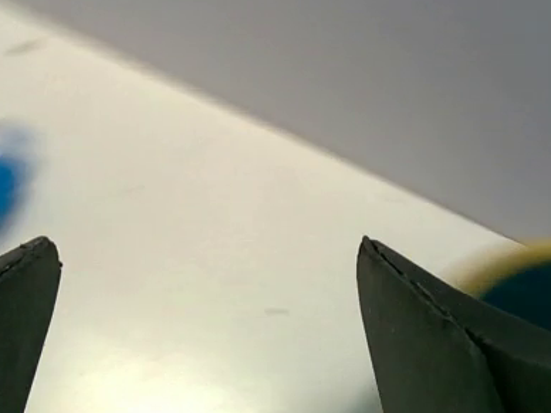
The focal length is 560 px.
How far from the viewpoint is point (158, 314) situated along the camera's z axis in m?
0.547

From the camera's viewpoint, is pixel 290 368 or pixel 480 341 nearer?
pixel 480 341

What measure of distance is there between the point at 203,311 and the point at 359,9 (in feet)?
1.081

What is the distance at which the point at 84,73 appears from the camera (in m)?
0.696

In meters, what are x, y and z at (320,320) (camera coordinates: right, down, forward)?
(0.045, 0.115, 0.575)

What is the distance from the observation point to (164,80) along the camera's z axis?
2.283 ft

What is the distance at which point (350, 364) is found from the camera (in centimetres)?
55.6

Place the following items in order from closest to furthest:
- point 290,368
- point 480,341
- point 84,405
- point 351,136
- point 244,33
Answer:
point 480,341
point 84,405
point 290,368
point 244,33
point 351,136

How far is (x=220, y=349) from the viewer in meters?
0.540

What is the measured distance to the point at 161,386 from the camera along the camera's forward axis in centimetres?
51.2

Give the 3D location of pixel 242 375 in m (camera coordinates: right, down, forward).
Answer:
(-0.032, 0.160, 0.532)

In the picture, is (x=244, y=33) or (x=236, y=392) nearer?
(x=236, y=392)

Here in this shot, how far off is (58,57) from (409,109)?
17.67 inches

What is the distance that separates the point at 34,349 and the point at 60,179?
0.516 metres

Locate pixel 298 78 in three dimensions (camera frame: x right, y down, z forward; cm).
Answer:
(2.5, -14.1, 61.5)

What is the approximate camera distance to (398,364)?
0.117 m

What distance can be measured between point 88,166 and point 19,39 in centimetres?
23.5

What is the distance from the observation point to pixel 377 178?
0.686m

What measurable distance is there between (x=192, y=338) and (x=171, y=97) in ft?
1.036

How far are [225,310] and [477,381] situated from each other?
1.625ft

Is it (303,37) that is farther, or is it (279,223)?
(279,223)

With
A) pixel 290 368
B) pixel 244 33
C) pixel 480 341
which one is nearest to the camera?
pixel 480 341

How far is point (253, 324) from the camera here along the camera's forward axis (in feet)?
1.838
